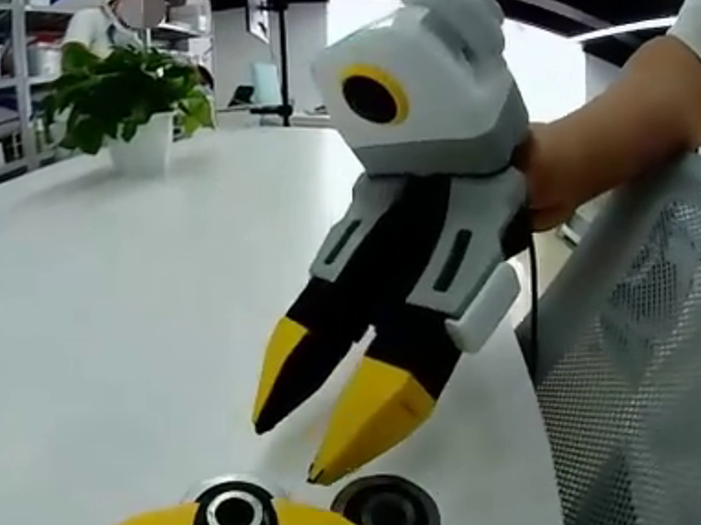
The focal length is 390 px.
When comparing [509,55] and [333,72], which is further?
[509,55]

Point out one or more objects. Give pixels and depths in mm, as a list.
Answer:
- green plant (122,87): 587 mm

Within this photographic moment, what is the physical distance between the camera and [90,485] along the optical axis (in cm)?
11.5

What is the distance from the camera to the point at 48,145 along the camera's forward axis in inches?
75.20

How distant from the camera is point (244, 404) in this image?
0.179 m

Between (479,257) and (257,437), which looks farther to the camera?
(257,437)

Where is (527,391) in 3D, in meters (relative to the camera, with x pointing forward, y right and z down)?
(0.216, 0.115, 0.073)

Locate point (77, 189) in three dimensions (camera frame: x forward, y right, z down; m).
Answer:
(0.602, -0.503, -0.162)

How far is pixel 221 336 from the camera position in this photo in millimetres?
229

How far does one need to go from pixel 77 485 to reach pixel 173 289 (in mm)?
183

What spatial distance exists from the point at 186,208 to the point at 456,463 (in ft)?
1.479

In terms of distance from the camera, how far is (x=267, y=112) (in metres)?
1.949

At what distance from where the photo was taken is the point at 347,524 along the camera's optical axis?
3.35 inches

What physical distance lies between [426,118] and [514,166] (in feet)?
0.171

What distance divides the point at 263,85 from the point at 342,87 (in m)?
2.038

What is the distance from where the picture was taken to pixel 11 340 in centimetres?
18.9

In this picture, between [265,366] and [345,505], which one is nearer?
[345,505]

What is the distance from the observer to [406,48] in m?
0.122
